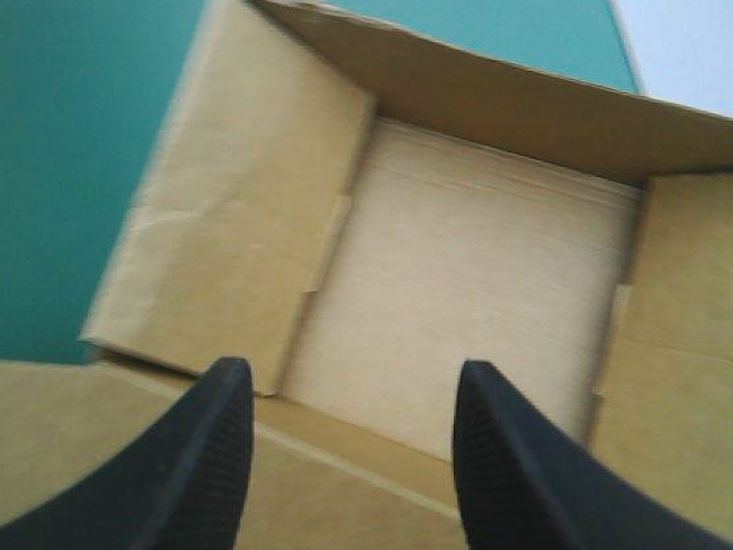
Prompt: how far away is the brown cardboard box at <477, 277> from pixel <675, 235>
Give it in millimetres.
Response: 103

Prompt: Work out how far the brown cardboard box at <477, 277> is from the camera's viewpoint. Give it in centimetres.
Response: 37.3

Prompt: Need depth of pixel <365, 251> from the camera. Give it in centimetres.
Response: 38.1

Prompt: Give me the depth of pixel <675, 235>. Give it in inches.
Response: 13.1

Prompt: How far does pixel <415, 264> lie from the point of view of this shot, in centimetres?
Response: 37.7

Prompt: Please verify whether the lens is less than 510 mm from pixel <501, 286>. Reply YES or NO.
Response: YES

